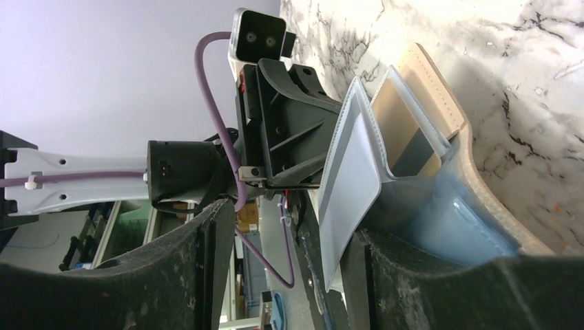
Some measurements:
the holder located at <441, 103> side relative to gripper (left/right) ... right
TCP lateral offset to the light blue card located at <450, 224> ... right: 56 millimeters
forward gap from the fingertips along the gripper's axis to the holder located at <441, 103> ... 6 millimeters
